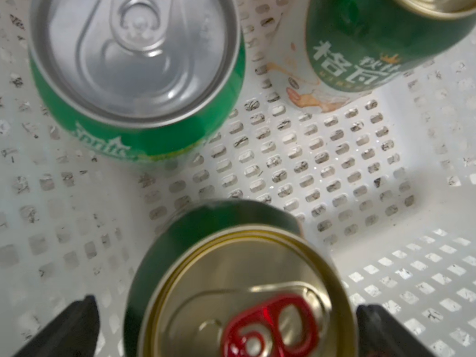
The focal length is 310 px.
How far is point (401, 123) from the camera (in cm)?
21.6
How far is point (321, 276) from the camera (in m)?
0.08
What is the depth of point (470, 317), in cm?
14.1
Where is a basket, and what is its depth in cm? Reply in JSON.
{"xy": [473, 193], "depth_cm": 19.2}
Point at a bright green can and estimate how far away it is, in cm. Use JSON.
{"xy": [138, 51], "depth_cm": 8.0}
